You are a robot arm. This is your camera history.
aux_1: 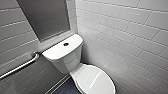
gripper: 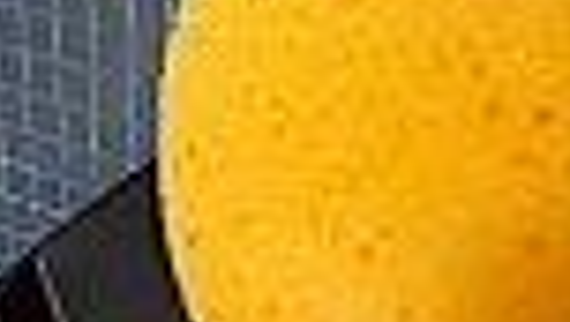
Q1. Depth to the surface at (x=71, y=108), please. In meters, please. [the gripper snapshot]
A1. 0.801 m

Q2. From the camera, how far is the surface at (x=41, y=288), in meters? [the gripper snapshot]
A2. 0.546 m

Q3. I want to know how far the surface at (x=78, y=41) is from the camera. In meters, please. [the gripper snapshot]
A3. 0.760 m

